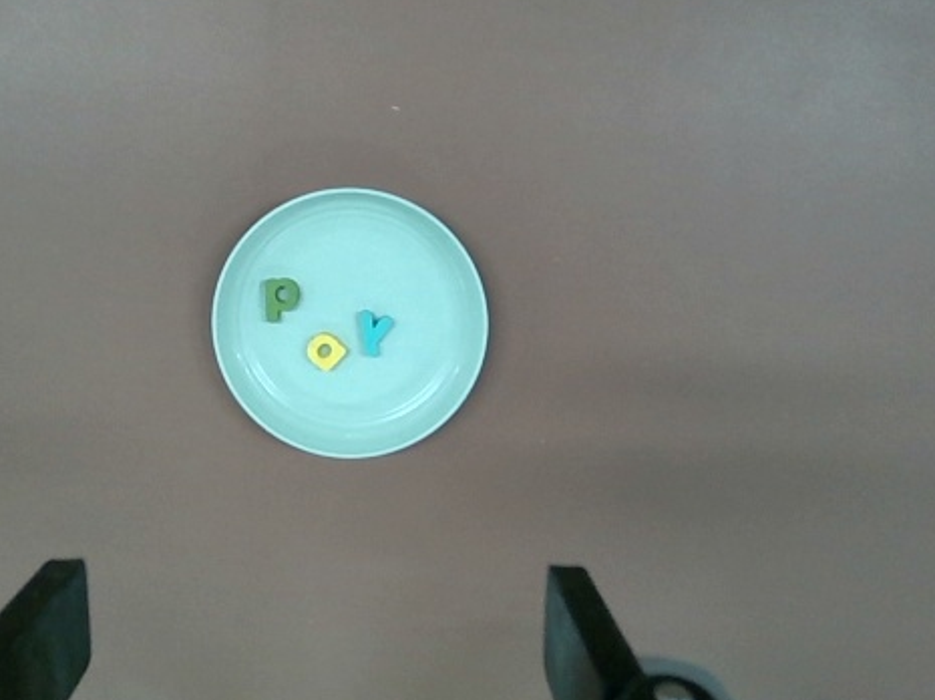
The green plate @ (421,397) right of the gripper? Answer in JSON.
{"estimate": true}
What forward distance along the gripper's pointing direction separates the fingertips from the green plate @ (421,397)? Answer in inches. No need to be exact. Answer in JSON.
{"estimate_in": 16}
